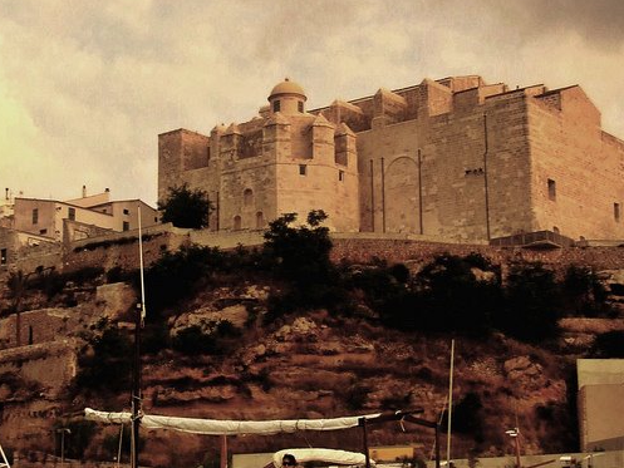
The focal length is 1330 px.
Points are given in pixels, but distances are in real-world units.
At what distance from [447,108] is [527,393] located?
62.4 feet

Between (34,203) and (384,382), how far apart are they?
97.8 ft

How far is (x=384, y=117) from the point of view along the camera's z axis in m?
68.1

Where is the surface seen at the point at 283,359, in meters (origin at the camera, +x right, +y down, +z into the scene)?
(-1.17, 5.05, 53.70)

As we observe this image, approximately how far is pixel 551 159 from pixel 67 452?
26595 mm

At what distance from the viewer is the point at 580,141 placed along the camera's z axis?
66.1 meters

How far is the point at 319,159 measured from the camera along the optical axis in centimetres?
6562

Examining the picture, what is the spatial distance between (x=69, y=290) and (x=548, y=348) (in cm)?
2257

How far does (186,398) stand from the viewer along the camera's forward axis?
5303cm

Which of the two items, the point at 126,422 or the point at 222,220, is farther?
the point at 222,220

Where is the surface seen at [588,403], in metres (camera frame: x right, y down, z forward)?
(10.25, 6.30, 50.27)

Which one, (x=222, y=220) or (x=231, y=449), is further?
(x=222, y=220)

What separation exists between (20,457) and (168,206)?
56.2 ft

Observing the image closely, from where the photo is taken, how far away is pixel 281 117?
218 ft

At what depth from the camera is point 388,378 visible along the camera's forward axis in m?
52.8

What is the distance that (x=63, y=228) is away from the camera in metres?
69.6

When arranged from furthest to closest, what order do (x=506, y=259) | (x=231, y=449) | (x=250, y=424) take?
(x=506, y=259), (x=231, y=449), (x=250, y=424)

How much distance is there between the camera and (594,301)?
58.0m

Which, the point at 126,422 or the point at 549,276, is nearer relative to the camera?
the point at 126,422

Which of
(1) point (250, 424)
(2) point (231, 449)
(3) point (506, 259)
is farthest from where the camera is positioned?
(3) point (506, 259)

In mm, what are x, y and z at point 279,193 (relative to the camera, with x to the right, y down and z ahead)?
(-1584, -1943, 64480)

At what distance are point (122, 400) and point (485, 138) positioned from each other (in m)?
21.8

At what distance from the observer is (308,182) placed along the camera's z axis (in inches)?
2556
